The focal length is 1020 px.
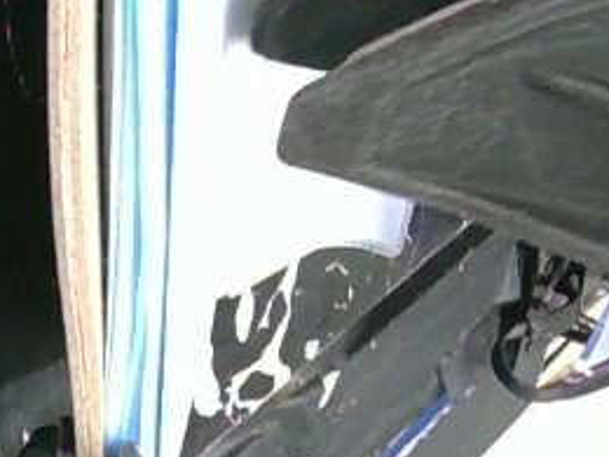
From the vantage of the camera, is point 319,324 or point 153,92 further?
point 319,324

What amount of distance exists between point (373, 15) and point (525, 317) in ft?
0.83

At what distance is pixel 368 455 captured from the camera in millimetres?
355

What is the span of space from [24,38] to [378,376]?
0.677ft

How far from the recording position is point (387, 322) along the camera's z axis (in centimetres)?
32.8

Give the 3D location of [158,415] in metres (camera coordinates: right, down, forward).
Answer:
(-0.021, 0.026, 0.140)

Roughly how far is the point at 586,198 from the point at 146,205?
2.77 inches

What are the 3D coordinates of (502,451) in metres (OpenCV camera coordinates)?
(0.091, 0.105, 0.495)

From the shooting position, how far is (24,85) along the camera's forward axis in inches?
6.36

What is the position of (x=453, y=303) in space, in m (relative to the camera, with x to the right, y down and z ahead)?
(0.050, 0.027, 0.370)

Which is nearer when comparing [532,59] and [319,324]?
[532,59]

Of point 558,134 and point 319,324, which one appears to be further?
point 319,324

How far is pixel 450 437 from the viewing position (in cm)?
41.7

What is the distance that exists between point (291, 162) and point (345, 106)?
0.01 m

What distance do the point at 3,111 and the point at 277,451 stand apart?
164mm

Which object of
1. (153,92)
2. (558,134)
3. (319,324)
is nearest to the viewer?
(153,92)

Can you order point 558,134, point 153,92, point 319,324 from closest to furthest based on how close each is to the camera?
point 153,92 → point 558,134 → point 319,324

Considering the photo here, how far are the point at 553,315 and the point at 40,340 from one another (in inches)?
11.13

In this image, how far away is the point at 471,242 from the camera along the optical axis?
1.195 feet

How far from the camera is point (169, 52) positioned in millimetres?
137

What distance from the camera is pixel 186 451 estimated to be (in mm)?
248

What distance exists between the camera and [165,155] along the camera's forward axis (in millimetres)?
137

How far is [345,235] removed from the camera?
0.28 metres
